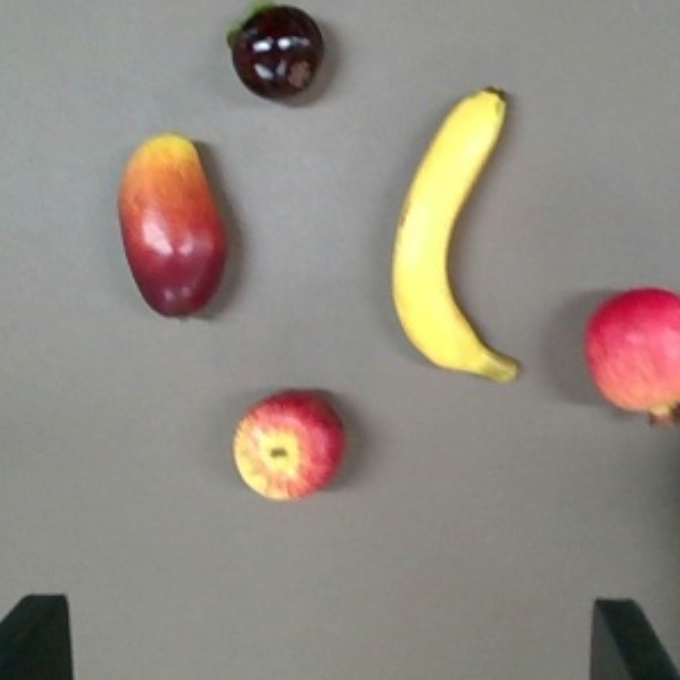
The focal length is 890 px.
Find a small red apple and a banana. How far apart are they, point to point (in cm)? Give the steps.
Small red apple: pixel (290, 439), depth ≈ 56.4 cm
Banana: pixel (457, 154), depth ≈ 56.6 cm
Difference in the image plane ≈ 21.1 cm
Depth difference = 56.6 − 56.4 = 0.2 cm
Distance = √(difference in the image plane² + depth difference²) = √(21.1² + 0.2²) = 21.1 cm
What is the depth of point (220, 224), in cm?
59.2
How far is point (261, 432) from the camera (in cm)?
56.7
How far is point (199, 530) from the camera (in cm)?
64.3
